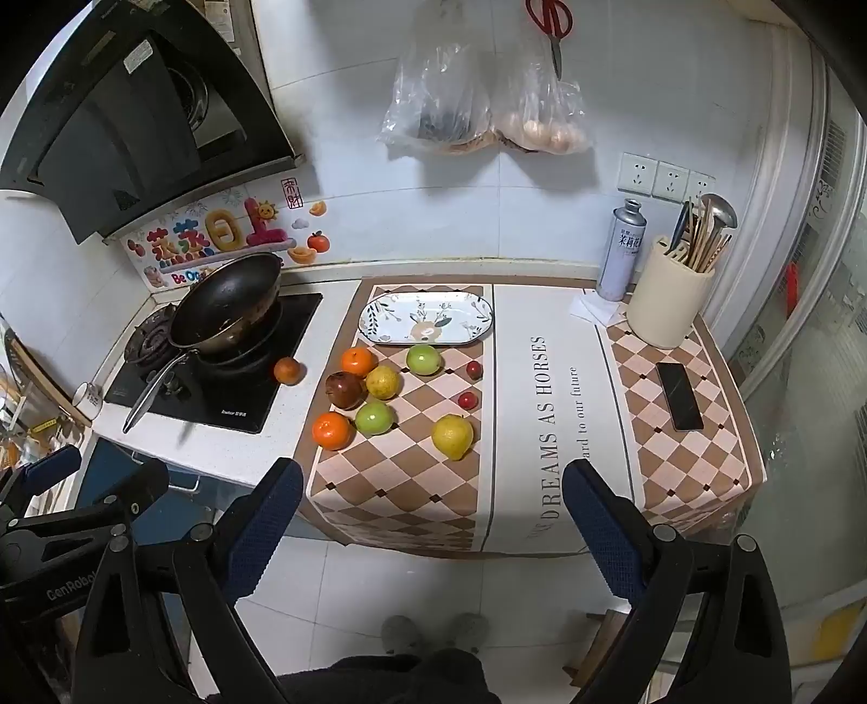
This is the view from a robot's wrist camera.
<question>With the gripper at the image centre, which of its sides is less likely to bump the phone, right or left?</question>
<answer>Left.</answer>
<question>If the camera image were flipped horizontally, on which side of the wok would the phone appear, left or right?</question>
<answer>Left.</answer>
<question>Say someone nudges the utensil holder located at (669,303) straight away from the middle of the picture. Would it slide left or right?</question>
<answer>Right.</answer>
